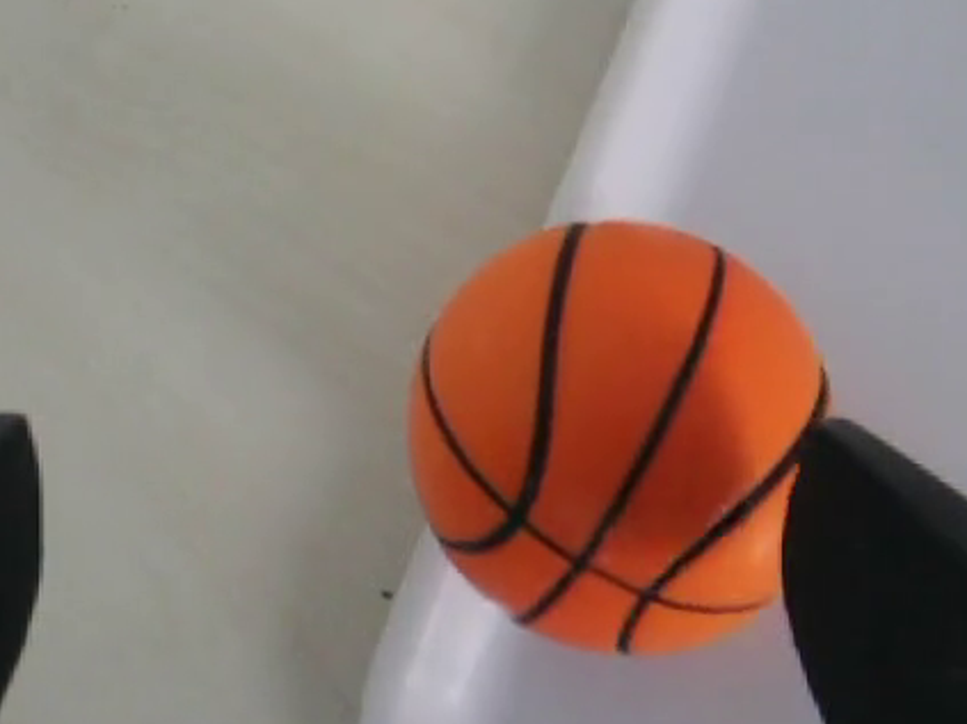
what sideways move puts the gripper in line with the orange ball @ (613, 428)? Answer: 2.2cm right.
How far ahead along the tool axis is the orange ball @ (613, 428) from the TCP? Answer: Roughly 1.2cm.
